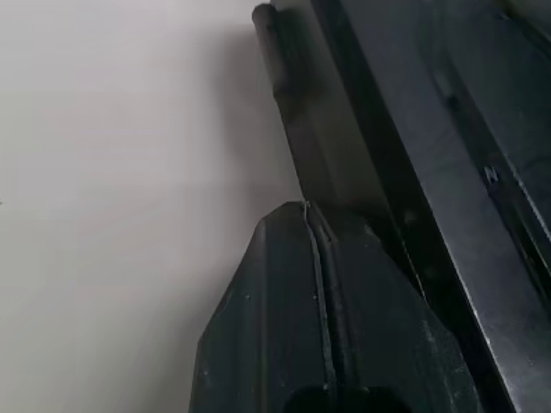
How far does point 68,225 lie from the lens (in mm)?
96

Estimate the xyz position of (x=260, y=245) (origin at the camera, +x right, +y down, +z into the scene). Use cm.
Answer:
(-0.2, 0.5, 7.8)

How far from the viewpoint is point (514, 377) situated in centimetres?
7.2

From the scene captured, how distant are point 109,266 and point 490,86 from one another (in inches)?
3.09

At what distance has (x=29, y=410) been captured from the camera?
8.0 centimetres

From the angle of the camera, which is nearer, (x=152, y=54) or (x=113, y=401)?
(x=113, y=401)

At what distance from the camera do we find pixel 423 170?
8.7 centimetres

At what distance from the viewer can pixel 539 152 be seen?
98 millimetres

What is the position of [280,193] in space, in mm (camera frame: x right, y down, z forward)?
(1, -3, 113)

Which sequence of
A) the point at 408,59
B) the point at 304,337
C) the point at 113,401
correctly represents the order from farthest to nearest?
the point at 408,59, the point at 113,401, the point at 304,337

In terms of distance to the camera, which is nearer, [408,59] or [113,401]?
[113,401]

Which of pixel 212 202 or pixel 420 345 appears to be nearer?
pixel 420 345

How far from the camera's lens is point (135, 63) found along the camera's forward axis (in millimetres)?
121

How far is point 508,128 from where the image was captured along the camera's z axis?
99 millimetres

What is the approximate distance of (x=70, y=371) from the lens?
8.4 cm

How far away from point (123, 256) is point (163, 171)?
2.0cm

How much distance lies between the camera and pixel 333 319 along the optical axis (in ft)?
0.208

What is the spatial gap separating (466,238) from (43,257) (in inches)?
2.69

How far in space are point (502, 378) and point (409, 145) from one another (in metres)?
0.037

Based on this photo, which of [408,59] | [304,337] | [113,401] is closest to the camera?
[304,337]

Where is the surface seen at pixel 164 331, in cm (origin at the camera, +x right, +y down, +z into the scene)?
(-1.8, 2.1, 9.1)

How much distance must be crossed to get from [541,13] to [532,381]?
0.092m
